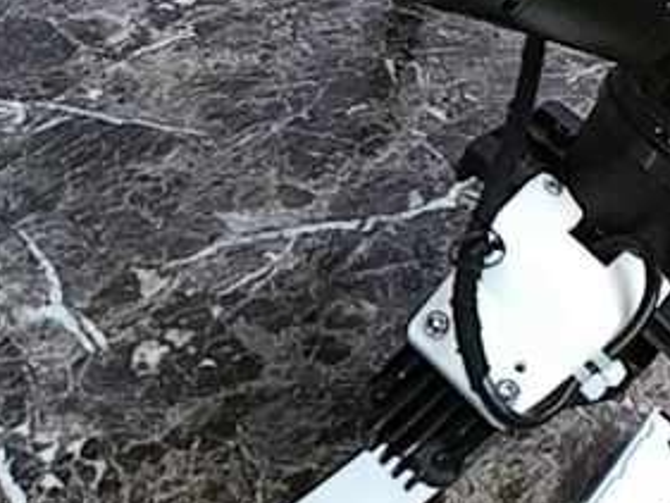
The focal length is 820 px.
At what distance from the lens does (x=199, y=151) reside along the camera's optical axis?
1.257 ft

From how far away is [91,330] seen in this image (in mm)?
303

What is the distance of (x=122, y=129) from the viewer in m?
0.382

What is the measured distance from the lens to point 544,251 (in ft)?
0.714

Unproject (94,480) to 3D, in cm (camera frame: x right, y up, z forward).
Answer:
(-8.1, -7.8, 26.2)

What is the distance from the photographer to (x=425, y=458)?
0.654ft

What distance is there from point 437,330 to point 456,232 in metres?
0.184

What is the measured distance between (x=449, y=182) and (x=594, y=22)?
0.234 metres

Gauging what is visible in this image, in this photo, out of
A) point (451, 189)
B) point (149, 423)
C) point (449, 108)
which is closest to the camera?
point (149, 423)

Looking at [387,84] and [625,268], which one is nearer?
[625,268]

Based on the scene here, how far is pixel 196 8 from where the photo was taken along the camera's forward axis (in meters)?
0.468

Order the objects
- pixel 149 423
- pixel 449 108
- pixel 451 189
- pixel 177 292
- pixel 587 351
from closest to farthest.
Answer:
1. pixel 587 351
2. pixel 149 423
3. pixel 177 292
4. pixel 451 189
5. pixel 449 108

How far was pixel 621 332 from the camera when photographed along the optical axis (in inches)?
8.29

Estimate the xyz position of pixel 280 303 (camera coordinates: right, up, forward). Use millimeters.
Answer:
(-22, -21, 333)

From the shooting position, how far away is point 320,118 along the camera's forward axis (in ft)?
1.380

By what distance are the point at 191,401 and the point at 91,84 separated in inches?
7.55

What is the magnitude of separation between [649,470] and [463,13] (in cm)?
19.7

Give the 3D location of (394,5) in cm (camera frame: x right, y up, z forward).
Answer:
(4.2, 15.8, 51.6)

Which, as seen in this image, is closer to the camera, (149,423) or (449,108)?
(149,423)

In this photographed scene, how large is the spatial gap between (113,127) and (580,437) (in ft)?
0.838

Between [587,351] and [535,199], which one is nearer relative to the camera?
[587,351]

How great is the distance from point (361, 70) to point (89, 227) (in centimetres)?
19.4

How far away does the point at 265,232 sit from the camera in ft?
1.175
